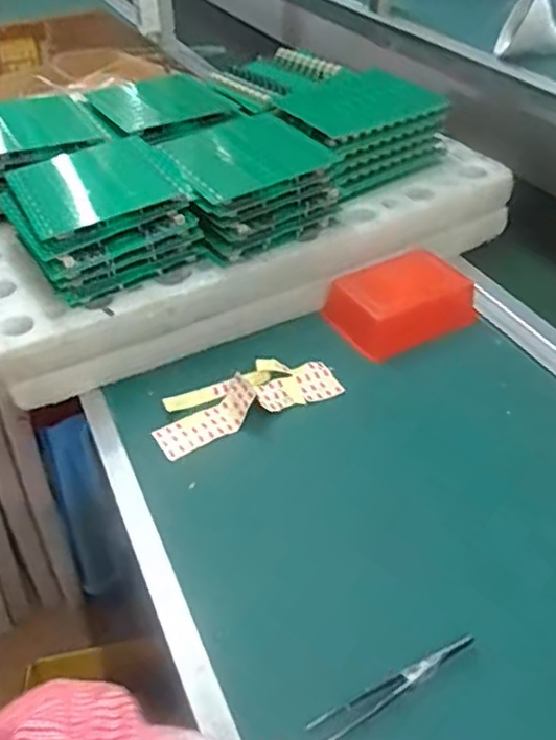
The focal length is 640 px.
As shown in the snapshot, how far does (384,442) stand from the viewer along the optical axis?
1.791ft

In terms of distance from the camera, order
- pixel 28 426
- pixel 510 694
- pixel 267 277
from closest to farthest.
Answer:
pixel 510 694
pixel 267 277
pixel 28 426

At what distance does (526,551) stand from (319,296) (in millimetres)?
298

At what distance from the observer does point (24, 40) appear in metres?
1.540

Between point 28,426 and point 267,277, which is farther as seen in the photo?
point 28,426

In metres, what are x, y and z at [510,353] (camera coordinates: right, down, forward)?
(0.204, -0.014, 0.581)

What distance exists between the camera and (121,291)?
55.8 cm

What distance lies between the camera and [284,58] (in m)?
0.844

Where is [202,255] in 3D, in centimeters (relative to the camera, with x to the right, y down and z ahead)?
(-7.0, -10.5, 59.0)

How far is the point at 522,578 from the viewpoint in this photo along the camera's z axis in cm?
49.7

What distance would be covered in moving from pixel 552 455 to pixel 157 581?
12.74 inches

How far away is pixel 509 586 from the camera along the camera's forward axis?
498 mm

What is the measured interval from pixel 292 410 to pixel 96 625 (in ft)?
2.859

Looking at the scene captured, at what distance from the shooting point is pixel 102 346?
0.548m

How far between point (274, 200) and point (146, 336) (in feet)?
0.552

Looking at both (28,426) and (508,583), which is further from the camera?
(28,426)

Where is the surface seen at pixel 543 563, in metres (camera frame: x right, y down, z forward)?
(0.202, 0.148, 0.494)

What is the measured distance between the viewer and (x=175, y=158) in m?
0.695

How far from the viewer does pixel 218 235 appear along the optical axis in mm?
581

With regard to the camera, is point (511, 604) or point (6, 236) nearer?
point (511, 604)

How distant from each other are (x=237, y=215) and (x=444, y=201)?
0.234 m

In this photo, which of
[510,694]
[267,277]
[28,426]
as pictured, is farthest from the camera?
[28,426]

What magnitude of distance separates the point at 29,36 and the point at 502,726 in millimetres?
1679
